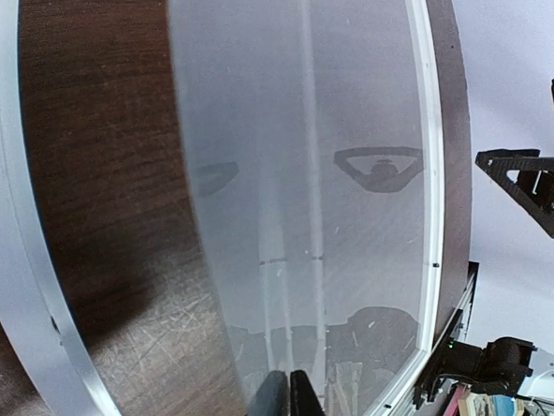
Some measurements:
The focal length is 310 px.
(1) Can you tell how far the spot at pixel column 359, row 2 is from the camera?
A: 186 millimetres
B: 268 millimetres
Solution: A
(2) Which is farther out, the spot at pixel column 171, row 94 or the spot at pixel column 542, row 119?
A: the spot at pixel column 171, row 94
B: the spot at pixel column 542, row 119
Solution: B
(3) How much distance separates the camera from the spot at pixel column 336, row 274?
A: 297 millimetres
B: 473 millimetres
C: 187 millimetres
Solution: C
